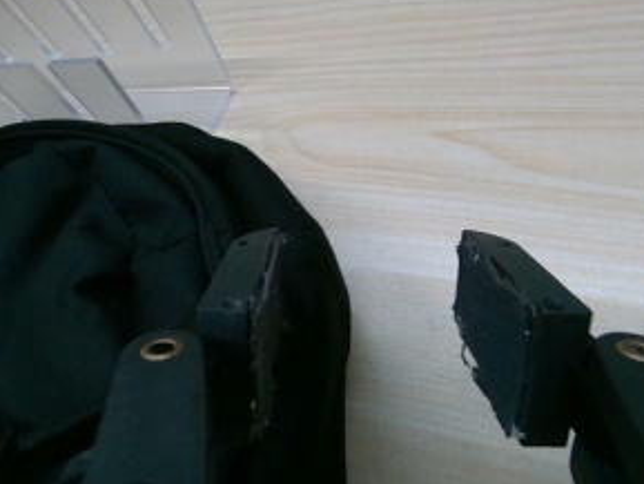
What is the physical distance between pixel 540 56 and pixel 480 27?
0.04 metres

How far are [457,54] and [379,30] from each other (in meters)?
0.05

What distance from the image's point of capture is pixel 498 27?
0.770 feet

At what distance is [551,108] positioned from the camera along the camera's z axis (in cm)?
19.8

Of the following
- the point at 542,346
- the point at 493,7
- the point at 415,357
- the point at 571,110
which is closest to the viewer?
the point at 542,346

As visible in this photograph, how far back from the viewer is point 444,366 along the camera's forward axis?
15.3 cm

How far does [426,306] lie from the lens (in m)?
0.17

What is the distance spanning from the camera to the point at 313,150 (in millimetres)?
222

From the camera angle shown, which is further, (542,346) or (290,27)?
(290,27)

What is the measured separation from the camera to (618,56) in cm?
20.4

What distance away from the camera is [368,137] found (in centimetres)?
21.6

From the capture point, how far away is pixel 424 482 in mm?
137

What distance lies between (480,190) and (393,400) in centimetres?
8.7

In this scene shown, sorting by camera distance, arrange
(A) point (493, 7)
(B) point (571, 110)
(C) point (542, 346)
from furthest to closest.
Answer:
(A) point (493, 7), (B) point (571, 110), (C) point (542, 346)

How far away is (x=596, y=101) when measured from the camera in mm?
194

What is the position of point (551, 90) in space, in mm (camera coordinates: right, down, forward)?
(98, -65, 203)

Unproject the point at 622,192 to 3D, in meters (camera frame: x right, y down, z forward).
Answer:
(0.107, -0.018, 0.170)

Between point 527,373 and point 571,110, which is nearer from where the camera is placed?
point 527,373

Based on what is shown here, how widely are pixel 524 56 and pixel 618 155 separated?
0.07m

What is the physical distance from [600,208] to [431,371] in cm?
8.4

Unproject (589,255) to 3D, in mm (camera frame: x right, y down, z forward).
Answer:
(90, 4, 161)

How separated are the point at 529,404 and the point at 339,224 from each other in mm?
130

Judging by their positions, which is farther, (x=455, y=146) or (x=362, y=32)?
(x=362, y=32)
